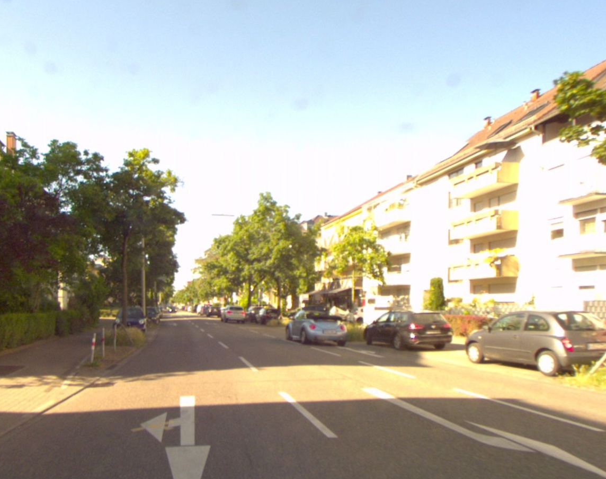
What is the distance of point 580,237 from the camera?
27972mm

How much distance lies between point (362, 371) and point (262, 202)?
27.8 metres

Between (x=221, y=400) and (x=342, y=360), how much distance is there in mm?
7196

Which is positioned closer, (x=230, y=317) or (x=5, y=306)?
(x=5, y=306)

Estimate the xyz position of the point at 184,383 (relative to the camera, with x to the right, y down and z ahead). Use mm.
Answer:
(-2595, 3080, 9832)

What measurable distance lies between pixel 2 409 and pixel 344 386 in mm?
6426

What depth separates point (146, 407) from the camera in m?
7.52

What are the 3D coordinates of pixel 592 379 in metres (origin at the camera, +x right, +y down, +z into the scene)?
(5.75, 2.93, 10.91)

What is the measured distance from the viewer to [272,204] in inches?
1527

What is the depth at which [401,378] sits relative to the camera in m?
11.4

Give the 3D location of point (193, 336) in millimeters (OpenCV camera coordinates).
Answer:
(-5924, 5044, 24603)

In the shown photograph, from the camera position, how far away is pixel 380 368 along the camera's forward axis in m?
13.2

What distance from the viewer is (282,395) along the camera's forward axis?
8764 mm

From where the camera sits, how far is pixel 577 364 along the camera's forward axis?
11.5 meters

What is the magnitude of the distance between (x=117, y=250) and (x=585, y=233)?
23.6 meters

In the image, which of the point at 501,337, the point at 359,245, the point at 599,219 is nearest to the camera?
the point at 501,337

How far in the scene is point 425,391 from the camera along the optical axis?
9.77 metres

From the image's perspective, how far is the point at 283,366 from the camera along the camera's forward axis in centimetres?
1260

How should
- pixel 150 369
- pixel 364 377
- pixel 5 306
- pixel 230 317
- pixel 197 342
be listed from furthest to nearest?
pixel 230 317
pixel 197 342
pixel 5 306
pixel 150 369
pixel 364 377

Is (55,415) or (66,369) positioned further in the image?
(66,369)

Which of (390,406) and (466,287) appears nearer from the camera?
(390,406)

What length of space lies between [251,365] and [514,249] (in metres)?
23.9

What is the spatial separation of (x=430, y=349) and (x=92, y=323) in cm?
1958
